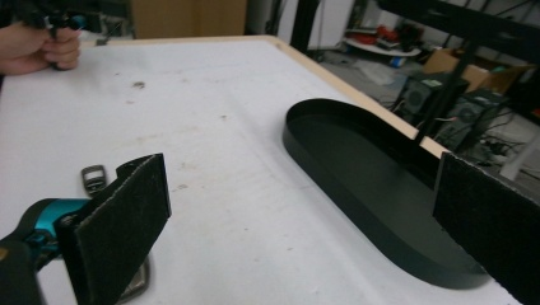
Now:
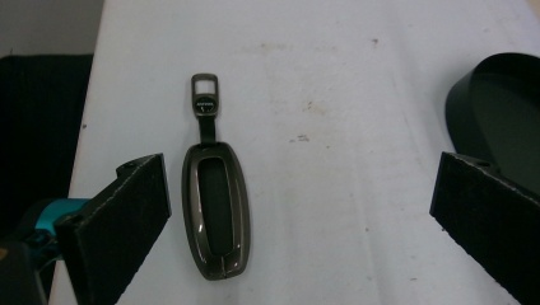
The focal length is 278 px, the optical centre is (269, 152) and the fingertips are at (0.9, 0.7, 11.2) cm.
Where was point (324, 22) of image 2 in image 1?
[183, 115]
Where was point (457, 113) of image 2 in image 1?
[290, 142]
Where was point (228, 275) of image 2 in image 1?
[132, 294]
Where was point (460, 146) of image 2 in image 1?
[299, 161]
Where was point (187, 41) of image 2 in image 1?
[74, 149]
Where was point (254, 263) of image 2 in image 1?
[158, 282]
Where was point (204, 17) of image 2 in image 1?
[86, 131]
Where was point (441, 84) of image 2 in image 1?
[276, 129]
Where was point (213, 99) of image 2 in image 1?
[102, 179]
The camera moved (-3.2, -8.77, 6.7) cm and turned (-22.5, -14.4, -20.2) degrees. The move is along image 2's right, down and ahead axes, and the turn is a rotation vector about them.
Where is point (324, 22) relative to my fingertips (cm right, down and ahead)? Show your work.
Same point in image 1: (183, 115)
Lens distortion: small
With the camera's turn undone = (183, 115) rotated by (22.5, 14.4, 20.2) degrees = (288, -23)
Shift in y = -23 - 22 = -45 px
Pixels from centre = -23 - 152 = -175 px
Depth = (focal length * move down - pixels from centre * move ahead) / shift = (278 * (-8.77) - (-175) * 6.7) / (-45) = (-2438.06 - (-1172.5)) / (-45) = -1265.56 / (-45) = 28.1 cm
Right of the camera = (x - centre x) * depth / focal length = (324 - 269) * 28.1 / 278 = 5.6 cm
Down from the camera = (y - centre y) * depth / focal length = (22 - 152) * 28.1 / 278 = -13.1 cm
Offset = (right, down, depth) - fingertips = (5.6, -13.1, 28.1) - (0.9, 0.7, 11.2) = (4.7, -13.8, 16.9) cm
If I closed now, would that point be between the fingertips? no
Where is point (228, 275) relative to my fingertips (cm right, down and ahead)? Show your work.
Same point in image 1: (132, 294)
Lens distortion: small
With the camera's turn undone = (132, 294) rotated by (22.5, 14.4, 20.2) degrees = (201, 135)
Shift in y = 135 - 275 = -140 px
Pixels from centre = 135 - 152 = -17 px
Depth = (focal length * move down - pixels from centre * move ahead) / shift = (278 * (-8.77) - (-17) * 6.7) / (-140) = (-2438.06 - (-113.9)) / (-140) = -2324.16 / (-140) = 16.6 cm
Right of the camera = (x - centre x) * depth / focal length = (228 - 269) * 16.6 / 278 = -2.4 cm
Down from the camera = (y - centre y) * depth / focal length = (275 - 152) * 16.6 / 278 = 7.3 cm
Offset = (right, down, depth) - fingertips = (-2.4, 7.3, 16.6) - (0.9, 0.7, 11.2) = (-3.3, 6.6, 5.4) cm
If I closed now, would that point be between the fingertips? no
